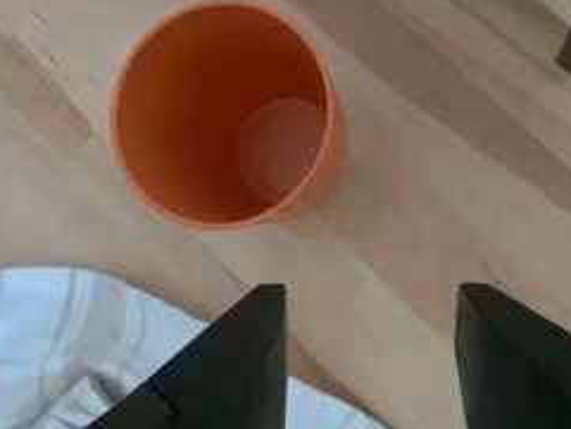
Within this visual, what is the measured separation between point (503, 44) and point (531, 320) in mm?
270

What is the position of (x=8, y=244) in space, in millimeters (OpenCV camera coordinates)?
(-138, 15, 393)

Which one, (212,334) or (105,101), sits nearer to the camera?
(212,334)

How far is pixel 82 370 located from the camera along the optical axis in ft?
1.18

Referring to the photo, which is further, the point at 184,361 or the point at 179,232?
the point at 179,232

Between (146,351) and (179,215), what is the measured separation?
0.12 m

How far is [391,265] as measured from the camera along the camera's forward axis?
34.7 cm

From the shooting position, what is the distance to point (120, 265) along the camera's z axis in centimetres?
37.8

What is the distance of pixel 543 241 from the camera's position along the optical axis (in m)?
0.33

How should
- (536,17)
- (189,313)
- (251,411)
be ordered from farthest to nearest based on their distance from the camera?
(189,313), (536,17), (251,411)

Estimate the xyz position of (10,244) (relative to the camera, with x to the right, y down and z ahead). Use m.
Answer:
(-0.137, 0.015, 0.392)

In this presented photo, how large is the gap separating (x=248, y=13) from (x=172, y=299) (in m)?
0.16

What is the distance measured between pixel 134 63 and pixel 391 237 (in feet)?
0.47

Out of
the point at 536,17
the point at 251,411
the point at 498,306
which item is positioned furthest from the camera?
the point at 536,17

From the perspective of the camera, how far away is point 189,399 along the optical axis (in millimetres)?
73

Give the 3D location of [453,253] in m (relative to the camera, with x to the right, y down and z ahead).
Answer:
(0.074, 0.017, 0.341)

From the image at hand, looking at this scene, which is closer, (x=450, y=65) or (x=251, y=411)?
(x=251, y=411)

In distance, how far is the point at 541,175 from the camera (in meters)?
0.33

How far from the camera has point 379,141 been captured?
0.35m

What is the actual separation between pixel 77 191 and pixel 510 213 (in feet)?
0.68

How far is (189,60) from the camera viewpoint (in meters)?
0.29

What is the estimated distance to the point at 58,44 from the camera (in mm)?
393

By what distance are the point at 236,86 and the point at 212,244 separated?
7.8 centimetres
